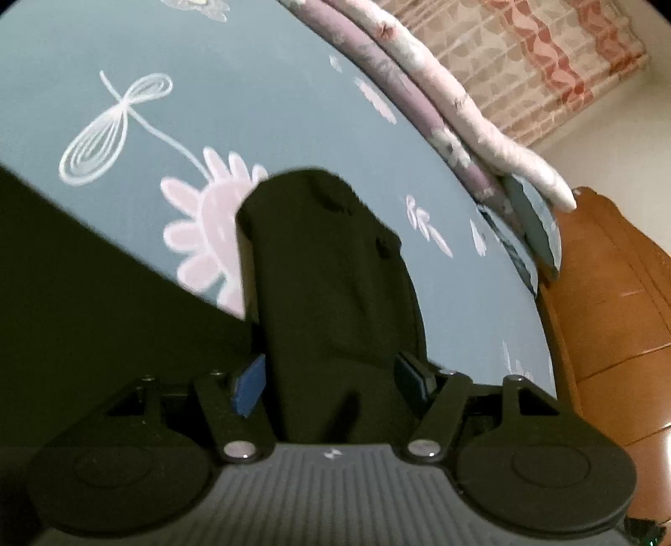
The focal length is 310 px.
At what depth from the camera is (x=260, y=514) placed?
42mm

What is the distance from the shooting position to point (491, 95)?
1.737 m

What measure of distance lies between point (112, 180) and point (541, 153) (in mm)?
2618

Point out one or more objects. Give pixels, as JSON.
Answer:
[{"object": "black garment", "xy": [331, 294]}]

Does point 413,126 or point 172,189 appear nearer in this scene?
point 172,189

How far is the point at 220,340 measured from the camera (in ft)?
0.457

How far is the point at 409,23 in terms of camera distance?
5.110 ft

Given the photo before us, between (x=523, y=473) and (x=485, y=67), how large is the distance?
2442 mm

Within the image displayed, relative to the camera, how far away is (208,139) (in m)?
0.203

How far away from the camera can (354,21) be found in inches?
27.70

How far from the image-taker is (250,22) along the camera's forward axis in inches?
15.61

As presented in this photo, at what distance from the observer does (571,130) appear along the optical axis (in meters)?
1.650

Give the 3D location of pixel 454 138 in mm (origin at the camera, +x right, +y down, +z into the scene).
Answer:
(384, -453, 849)

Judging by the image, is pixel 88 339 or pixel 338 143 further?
pixel 338 143

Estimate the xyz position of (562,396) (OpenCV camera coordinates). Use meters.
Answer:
(0.659, 0.322, 0.670)

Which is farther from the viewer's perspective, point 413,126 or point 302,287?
point 413,126

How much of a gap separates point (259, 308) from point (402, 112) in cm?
88.3

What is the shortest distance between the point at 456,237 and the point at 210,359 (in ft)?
1.625
